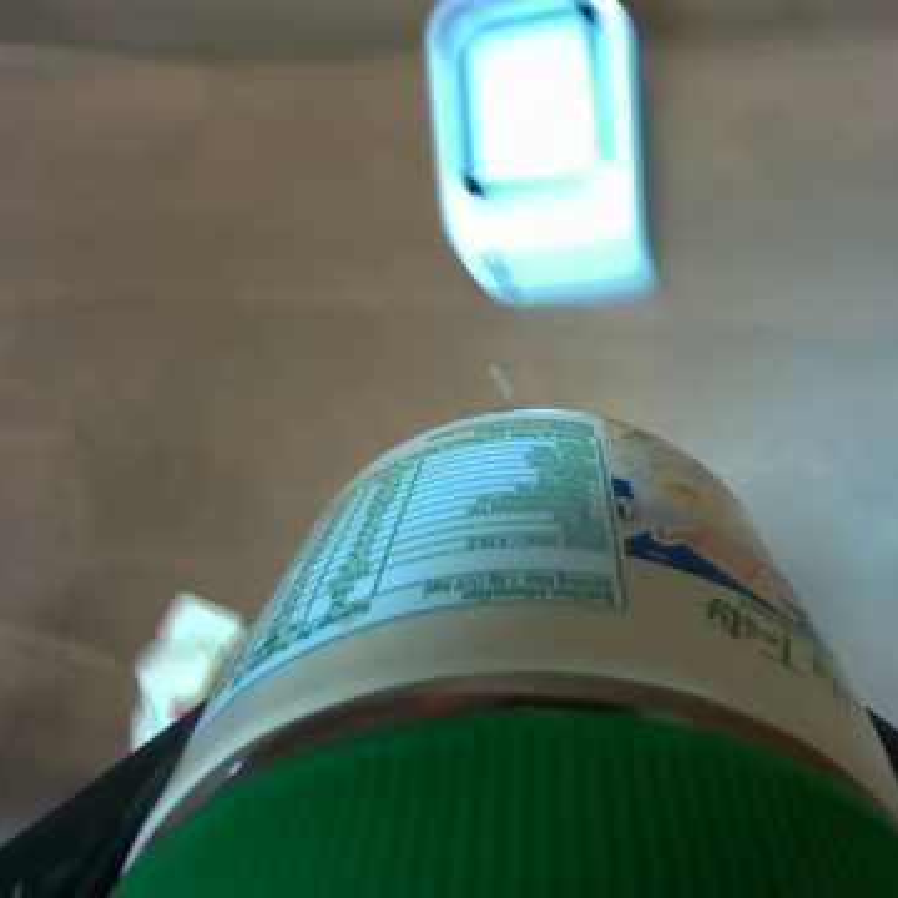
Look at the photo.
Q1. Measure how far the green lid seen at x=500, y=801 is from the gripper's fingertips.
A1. I estimate 1.7 in.

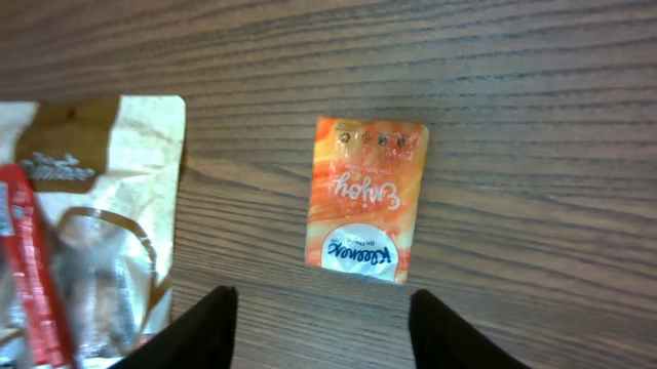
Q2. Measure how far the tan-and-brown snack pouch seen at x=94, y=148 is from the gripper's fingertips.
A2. I estimate 7.3 in.

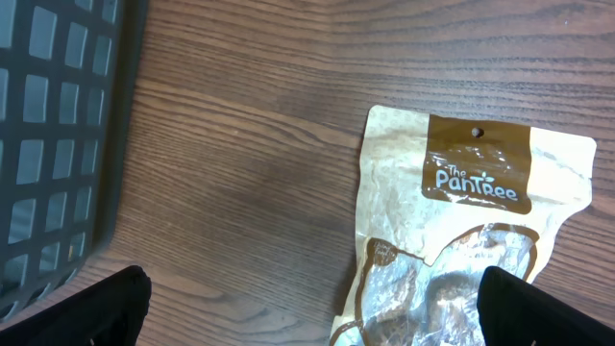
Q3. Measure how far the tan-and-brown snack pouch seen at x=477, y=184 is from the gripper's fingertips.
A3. I estimate 6.4 in.

